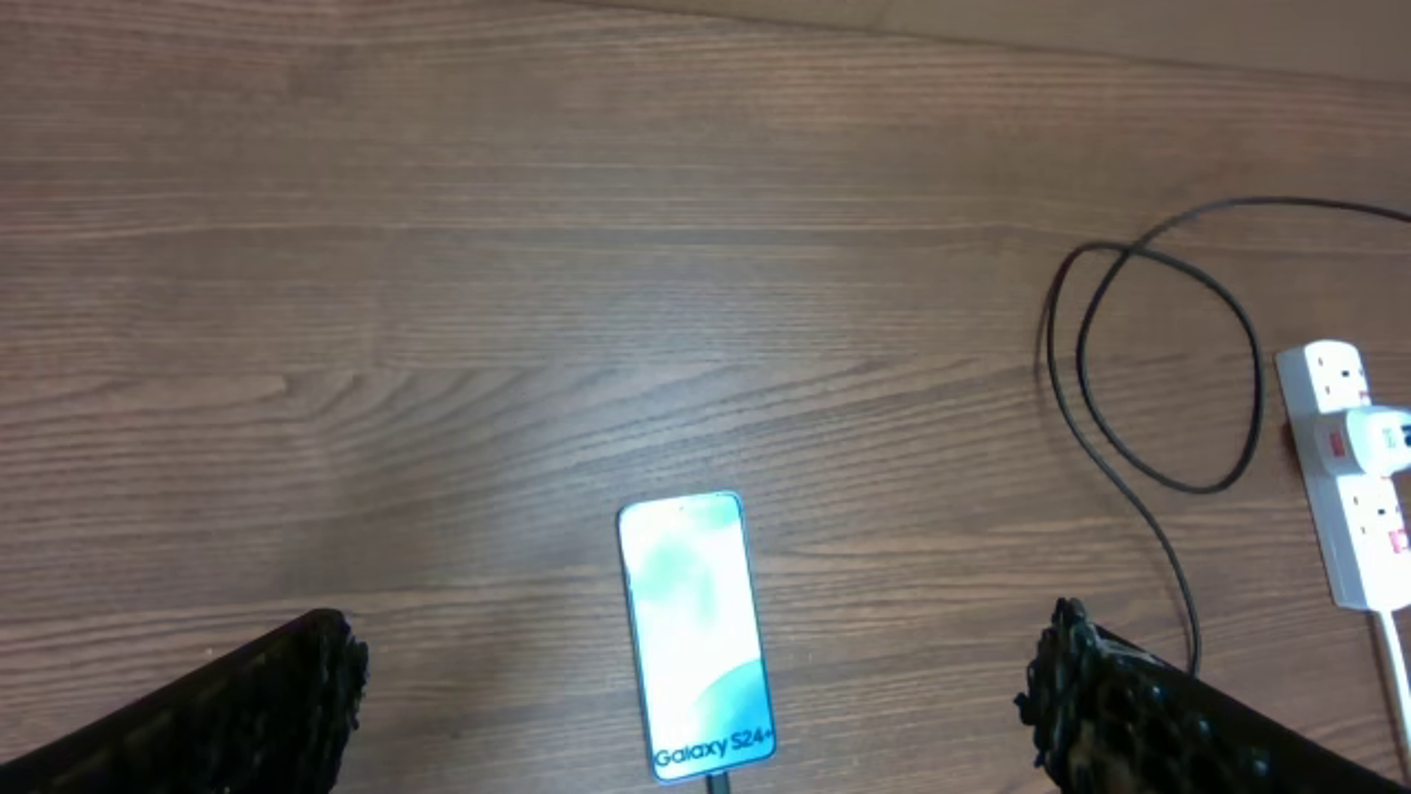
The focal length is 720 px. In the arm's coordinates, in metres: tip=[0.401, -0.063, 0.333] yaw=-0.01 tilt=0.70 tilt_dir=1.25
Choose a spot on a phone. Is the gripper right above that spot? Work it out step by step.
Phone: pixel (702, 680)
Where the gripper would land: (554, 571)
Offset right in the picture ≈ 0.086 m
Offset up in the picture ≈ -0.061 m
Picture right, in the arm's axes = (cos(yaw), sin(yaw)) = (cos(-0.01), sin(-0.01)) = (1.000, -0.010)
Picture up, in the arm's axes = (-sin(yaw), cos(yaw)) = (0.010, 1.000)
Move = offset right × picture right + offset up × picture up = 0.086 × (1.000, -0.010) + (-0.061) × (0.010, 1.000) = (0.085, -0.062) m
Target = tip + move = (0.401, -0.063) + (0.085, -0.062) = (0.486, -0.125) m
Length of the move = √(0.085² + (-0.062)²) = 0.105 m
Lined up (within 0.02 m)? 0.105 ≥ 0.02, so no
